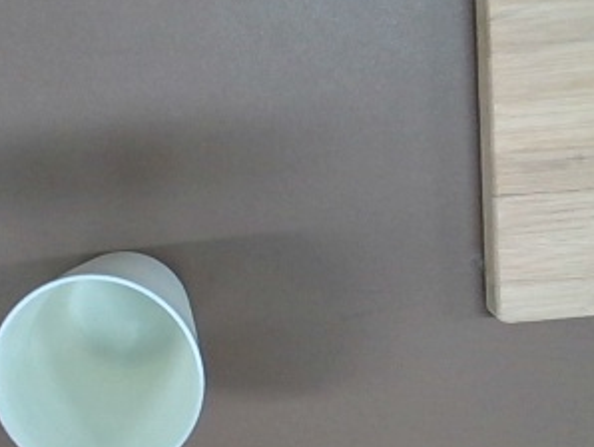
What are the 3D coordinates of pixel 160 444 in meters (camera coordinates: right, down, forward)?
(-0.050, 0.080, 0.276)

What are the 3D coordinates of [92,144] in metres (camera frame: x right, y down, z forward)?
(-0.088, -0.034, 0.323)

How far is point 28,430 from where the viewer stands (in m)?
0.27

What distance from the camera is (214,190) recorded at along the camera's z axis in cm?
33.1

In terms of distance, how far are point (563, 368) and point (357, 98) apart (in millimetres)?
153

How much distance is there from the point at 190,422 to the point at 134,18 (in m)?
0.16

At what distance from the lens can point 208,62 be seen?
32.1cm

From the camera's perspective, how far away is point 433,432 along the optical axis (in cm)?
36.1

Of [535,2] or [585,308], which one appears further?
[585,308]

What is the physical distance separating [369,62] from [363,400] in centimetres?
14.9

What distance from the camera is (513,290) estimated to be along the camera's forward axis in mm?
334

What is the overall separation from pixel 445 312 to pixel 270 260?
81mm

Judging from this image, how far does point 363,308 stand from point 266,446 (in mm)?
79

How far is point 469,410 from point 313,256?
10.2cm

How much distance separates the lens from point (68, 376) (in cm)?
31.0

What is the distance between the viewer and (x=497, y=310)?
33.7 cm

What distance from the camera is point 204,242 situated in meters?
0.34

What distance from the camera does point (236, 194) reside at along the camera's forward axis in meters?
0.33

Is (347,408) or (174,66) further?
(347,408)

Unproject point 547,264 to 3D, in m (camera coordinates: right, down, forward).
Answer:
(0.102, 0.017, 0.333)

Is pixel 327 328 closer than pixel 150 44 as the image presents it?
No
